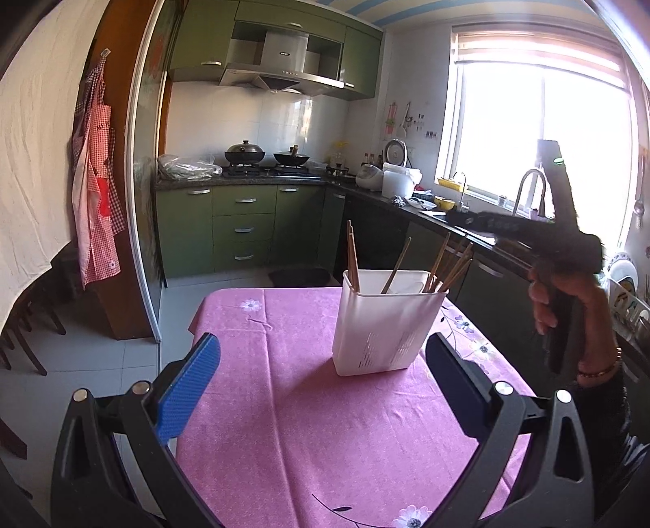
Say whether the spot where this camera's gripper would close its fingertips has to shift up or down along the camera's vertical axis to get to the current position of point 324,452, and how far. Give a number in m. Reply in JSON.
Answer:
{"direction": "down", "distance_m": 0.192}

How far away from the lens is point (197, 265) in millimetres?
1725

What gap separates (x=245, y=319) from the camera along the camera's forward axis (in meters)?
0.454

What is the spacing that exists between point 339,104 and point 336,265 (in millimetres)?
1675

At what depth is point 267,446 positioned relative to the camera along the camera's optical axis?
0.791 ft

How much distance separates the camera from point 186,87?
1.452 metres

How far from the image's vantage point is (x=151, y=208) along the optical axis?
53.27 inches

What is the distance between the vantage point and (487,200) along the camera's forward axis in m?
1.331

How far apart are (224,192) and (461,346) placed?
162.6 cm

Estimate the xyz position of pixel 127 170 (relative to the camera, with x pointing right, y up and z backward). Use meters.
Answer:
(-0.829, 0.409, -0.768)

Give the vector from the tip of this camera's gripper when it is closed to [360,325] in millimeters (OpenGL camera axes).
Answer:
(50, -39, -178)

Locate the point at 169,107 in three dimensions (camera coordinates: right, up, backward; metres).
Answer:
(-1.261, 1.318, -1.459)

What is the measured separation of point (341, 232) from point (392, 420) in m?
1.585

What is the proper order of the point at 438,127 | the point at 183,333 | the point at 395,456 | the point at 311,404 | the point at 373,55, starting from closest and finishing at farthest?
the point at 395,456, the point at 311,404, the point at 183,333, the point at 438,127, the point at 373,55

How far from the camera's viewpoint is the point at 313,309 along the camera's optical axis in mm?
514

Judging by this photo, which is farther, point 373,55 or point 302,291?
point 373,55

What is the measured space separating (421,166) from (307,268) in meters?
1.282

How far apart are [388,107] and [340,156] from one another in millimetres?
699

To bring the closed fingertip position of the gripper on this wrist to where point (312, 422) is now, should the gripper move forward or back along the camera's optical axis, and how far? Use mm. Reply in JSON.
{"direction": "forward", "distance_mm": 152}

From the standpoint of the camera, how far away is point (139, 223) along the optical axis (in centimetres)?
103.5

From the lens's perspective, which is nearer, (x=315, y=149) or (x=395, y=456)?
(x=395, y=456)

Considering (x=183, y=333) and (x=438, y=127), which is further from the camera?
(x=438, y=127)

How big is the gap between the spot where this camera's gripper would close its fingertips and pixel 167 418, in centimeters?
8.8

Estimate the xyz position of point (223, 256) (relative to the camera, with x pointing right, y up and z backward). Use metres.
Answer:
(-0.746, 0.078, -1.788)

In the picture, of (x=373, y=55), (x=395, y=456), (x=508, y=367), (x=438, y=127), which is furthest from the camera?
(x=373, y=55)

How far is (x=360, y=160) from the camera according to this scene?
7.127 ft

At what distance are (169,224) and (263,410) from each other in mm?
1605
